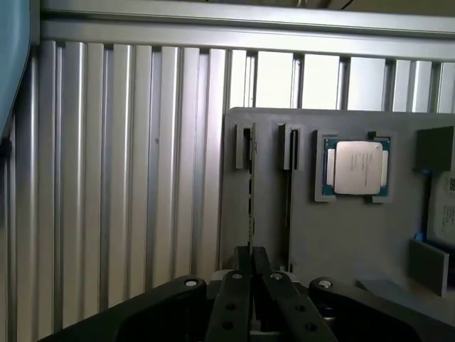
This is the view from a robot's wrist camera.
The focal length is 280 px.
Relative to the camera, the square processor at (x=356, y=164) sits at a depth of 22 cm.
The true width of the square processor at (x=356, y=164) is 5 cm.
